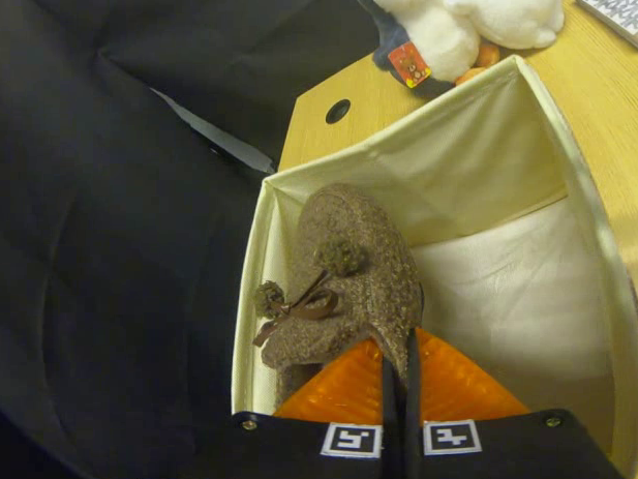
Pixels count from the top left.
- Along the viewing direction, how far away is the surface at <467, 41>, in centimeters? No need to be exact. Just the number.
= 29
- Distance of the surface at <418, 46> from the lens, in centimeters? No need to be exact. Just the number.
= 30
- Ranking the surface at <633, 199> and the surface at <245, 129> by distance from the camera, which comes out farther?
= surface at <245, 129>
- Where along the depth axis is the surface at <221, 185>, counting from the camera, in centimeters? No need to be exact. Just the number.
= 87
